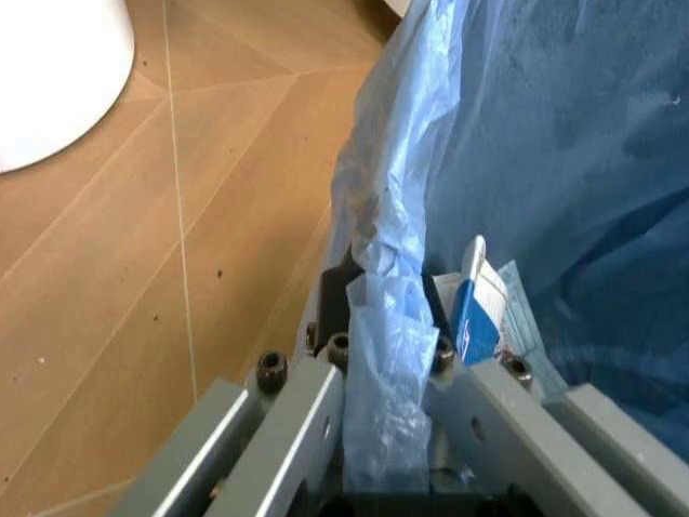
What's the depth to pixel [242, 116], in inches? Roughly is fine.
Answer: 21 in
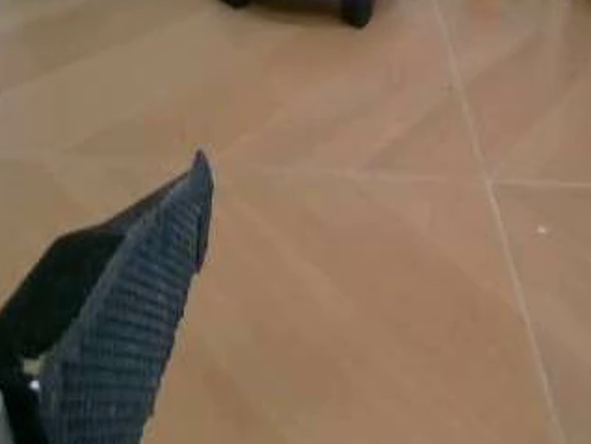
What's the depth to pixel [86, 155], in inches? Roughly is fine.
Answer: 34 in
